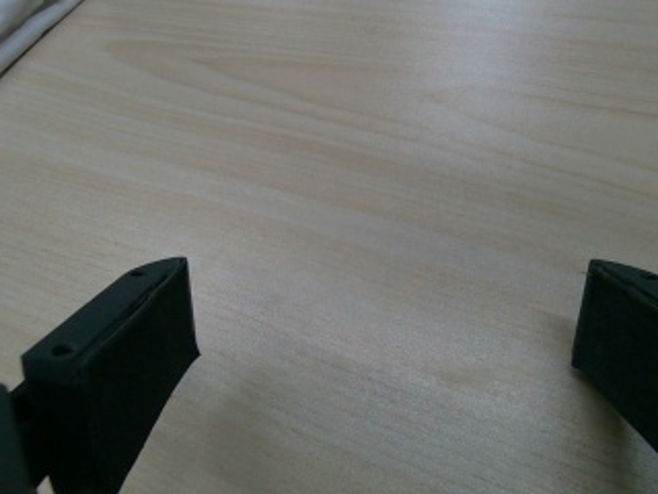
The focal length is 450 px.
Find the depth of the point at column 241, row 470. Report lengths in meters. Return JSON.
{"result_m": 0.100}
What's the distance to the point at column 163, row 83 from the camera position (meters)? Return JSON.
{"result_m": 0.178}
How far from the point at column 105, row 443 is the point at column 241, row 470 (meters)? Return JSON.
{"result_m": 0.044}
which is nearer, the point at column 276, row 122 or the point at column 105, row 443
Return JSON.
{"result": "point at column 105, row 443"}
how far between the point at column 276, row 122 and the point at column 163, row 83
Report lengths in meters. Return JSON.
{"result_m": 0.056}
